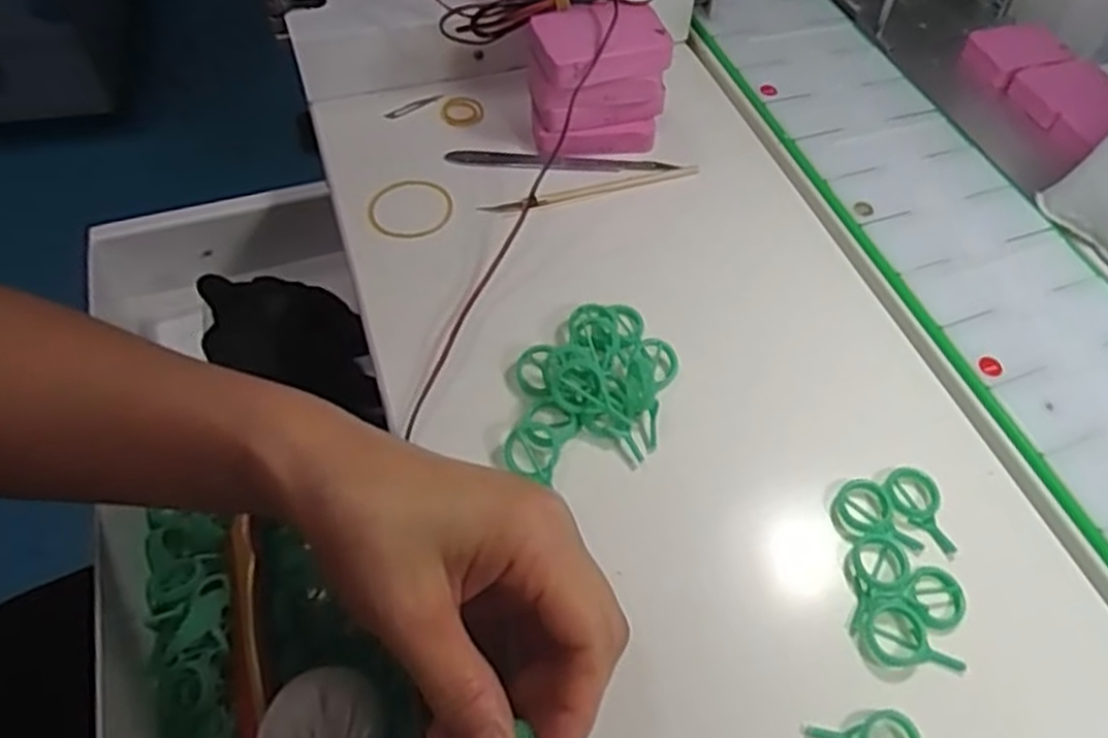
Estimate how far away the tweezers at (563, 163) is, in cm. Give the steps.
Opposite edges: (444, 159), (692, 169)
Physical size across the view ≈ 14.6 cm
Size in pixels = √((692 − 444)² + (169 − 159)²) = 248 px
Focal length ≈ 790 px
Distance from the camera = focal length × physical size / size in pixels = 790 × 14.6 / 248 = 46.5 cm
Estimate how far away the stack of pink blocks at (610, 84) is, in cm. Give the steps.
Opposite edges: (600, 3), (600, 155)
Physical size across the view ≈ 8.8 cm
Size in pixels = 155 − 3 = 152 px
Distance from the camera = focal length × physical size / size in pixels = 790 × 8.8 / 152 = 45.7 cm
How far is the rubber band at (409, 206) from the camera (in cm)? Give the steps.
Opposite edges: (366, 210), (453, 210)
Physical size across the view ≈ 4.7 cm
Size in pixels = 453 − 366 = 87 px
Distance from the camera = focal length × physical size / size in pixels = 790 × 4.7 / 87 = 42.7 cm
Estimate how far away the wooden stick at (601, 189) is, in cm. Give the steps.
Opposite edges: (487, 212), (692, 167)
Physical size across the view ≈ 12.1 cm
Size in pixels = √((692 − 487)² + (212 − 167)²) = 210 px
Distance from the camera = focal length × physical size / size in pixels = 790 × 12.1 / 210 = 45.5 cm
